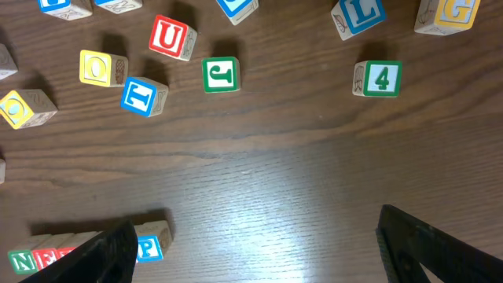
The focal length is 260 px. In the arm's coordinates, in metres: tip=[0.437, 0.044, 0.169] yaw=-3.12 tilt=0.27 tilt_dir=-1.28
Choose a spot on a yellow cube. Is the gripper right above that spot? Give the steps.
Yellow cube: at (104, 67)
Where the gripper would land: (262, 146)
Gap right in the image: about -0.145 m
Gap up in the image: about 0.078 m
Image right, in the arm's axes = (cos(yaw), sin(yaw)) = (cos(-3.12), sin(-3.12)) = (-1.000, -0.022)
Image up, in the arm's axes = (-sin(yaw), cos(yaw)) = (0.022, -1.000)
Move = gap right * image right + gap up * image up = -0.145 * (-1.000, -0.022) + 0.078 * (0.022, -1.000) = (0.147, -0.075) m
Goal = tip + move = (0.437, 0.044) + (0.147, -0.075) = (0.584, -0.031) m
Length of the move = sqrt(0.147^2 + (-0.075)^2) = 0.165 m
Lined up (within 0.02 m)? 0.165 >= 0.02, so no
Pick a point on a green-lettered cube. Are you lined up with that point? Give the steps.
Green-lettered cube: at (221, 67)
Where the gripper would land: (262, 146)
Gap right in the image: about -0.036 m
Gap up in the image: about 0.077 m
Image right, in the arm's axes = (cos(yaw), sin(yaw)) = (cos(-3.12), sin(-3.12)) = (-1.000, -0.022)
Image up, in the arm's axes = (-sin(yaw), cos(yaw)) = (0.022, -1.000)
Move = gap right * image right + gap up * image up = -0.036 * (-1.000, -0.022) + 0.077 * (0.022, -1.000) = (0.038, -0.076) m
Goal = tip + move = (0.437, 0.044) + (0.038, -0.076) = (0.475, -0.032) m
Length of the move = sqrt(0.038^2 + (-0.076)^2) = 0.085 m
Lined up (within 0.02 m)? 0.085 >= 0.02, so no
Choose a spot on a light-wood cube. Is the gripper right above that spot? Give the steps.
Light-wood cube: at (446, 16)
Where the gripper would land: (262, 146)
Gap right in the image: about 0.148 m
Gap up in the image: about 0.116 m
Image right, in the arm's axes = (cos(yaw), sin(yaw)) = (cos(-3.12), sin(-3.12)) = (-1.000, -0.022)
Image up, in the arm's axes = (-sin(yaw), cos(yaw)) = (0.022, -1.000)
Move = gap right * image right + gap up * image up = 0.148 * (-1.000, -0.022) + 0.116 * (0.022, -1.000) = (-0.145, -0.119) m
Goal = tip + move = (0.437, 0.044) + (-0.145, -0.119) = (0.292, -0.075) m
Length of the move = sqrt((-0.145)^2 + (-0.119)^2) = 0.188 m
Lined up (within 0.02 m)? 0.188 >= 0.02, so no
